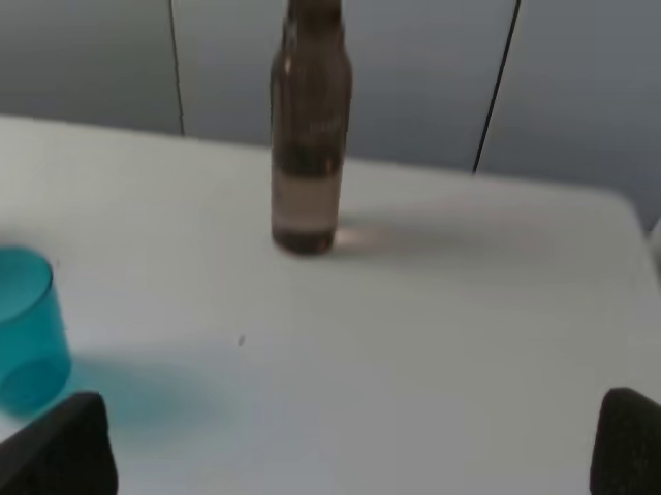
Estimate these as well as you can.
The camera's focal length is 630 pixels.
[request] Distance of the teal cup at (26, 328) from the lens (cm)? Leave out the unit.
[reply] 38.3
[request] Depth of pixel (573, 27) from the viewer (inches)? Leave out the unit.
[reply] 29.0
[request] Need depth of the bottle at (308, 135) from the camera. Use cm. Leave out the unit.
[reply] 50.6
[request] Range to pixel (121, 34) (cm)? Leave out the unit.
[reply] 81.3
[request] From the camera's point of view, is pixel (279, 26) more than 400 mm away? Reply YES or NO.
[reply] YES.
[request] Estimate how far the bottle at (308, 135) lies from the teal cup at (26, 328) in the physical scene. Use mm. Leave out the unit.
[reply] 249
